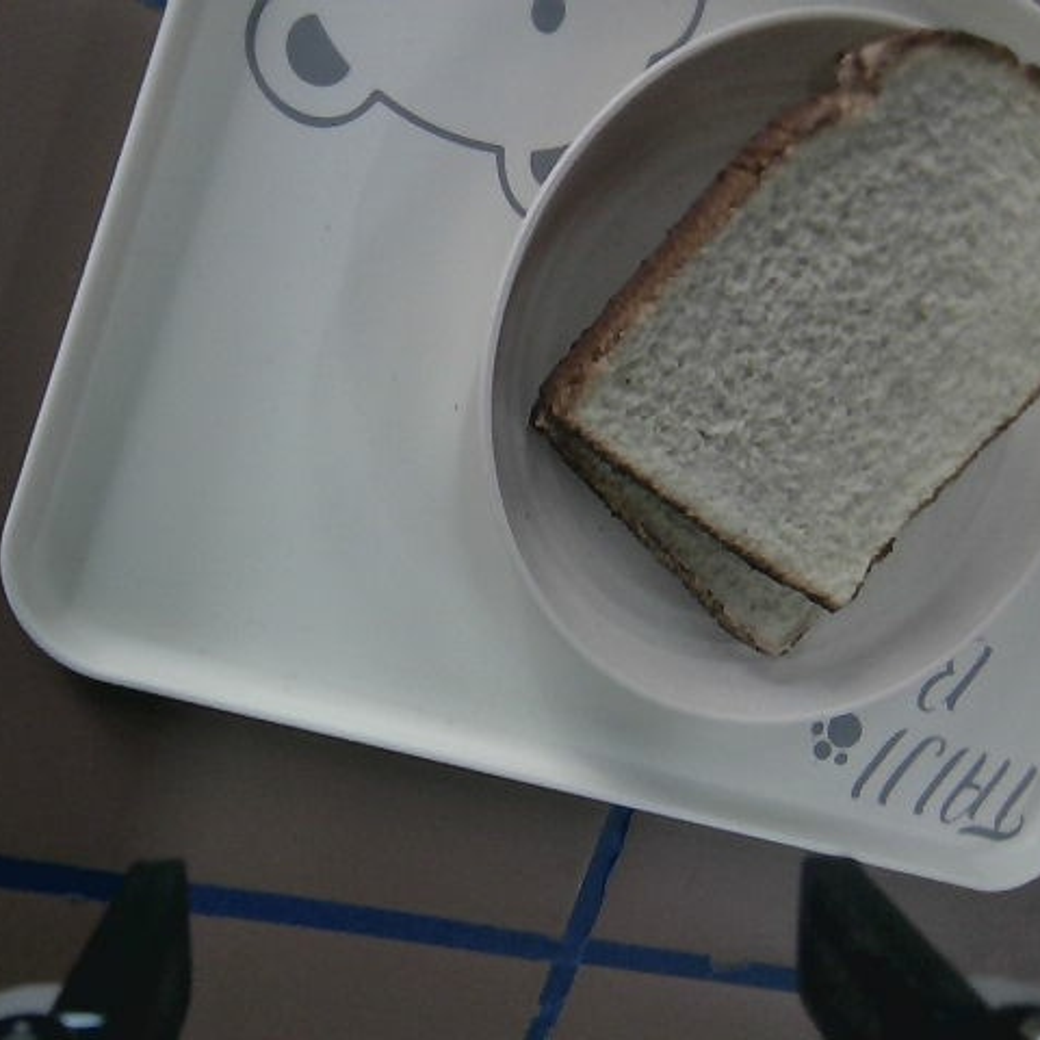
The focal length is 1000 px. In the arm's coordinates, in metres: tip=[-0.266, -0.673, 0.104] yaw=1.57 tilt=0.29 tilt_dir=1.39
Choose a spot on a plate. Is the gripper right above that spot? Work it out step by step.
Plate: pixel (677, 124)
Where the gripper would land: (323, 654)
Offset right in the picture ~ 0.097 m
Offset up in the picture ~ 0.144 m
Picture right, in the arm's axes = (cos(yaw), sin(yaw)) = (cos(1.57), sin(1.57)) = (0.001, 1.000)
Picture up, in the arm's axes = (-sin(yaw), cos(yaw)) = (-1.000, 0.001)
Move = offset right * picture right + offset up * picture up = 0.097 * (0.001, 1.000) + 0.144 * (-1.000, 0.001) = (-0.144, 0.097) m
Target = tip + move = (-0.266, -0.673) + (-0.144, 0.097) = (-0.410, -0.576) m
Length of the move = sqrt((-0.144)**2 + 0.097**2) = 0.174 m
Lined up (within 0.02 m)? 0.174 >= 0.02, so no
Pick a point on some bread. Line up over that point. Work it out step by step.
Bread: pixel (856, 304)
Where the gripper would land: (323, 654)
Offset right in the picture ~ 0.128 m
Offset up in the picture ~ 0.095 m
Picture right, in the arm's axes = (cos(yaw), sin(yaw)) = (cos(1.57), sin(1.57)) = (0.001, 1.000)
Picture up, in the arm's axes = (-sin(yaw), cos(yaw)) = (-1.000, 0.001)
Move = offset right * picture right + offset up * picture up = 0.128 * (0.001, 1.000) + 0.095 * (-1.000, 0.001) = (-0.095, 0.128) m
Target = tip + move = (-0.266, -0.673) + (-0.095, 0.128) = (-0.361, -0.545) m
Length of the move = sqrt((-0.095)**2 + 0.128**2) = 0.159 m
Lined up before the move (within 0.02 m)? 0.159 >= 0.02, so no
